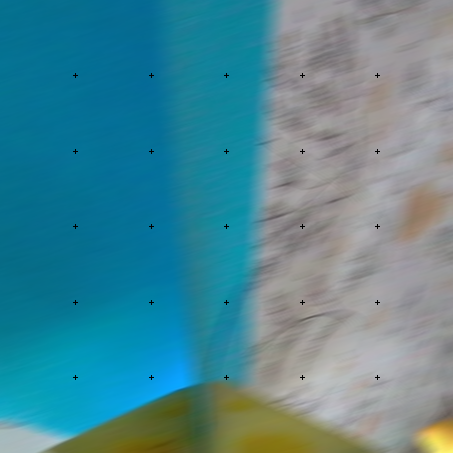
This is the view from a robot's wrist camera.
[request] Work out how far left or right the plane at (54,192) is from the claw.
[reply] left 2.9 cm
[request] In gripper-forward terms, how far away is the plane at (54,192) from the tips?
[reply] 1.2 cm
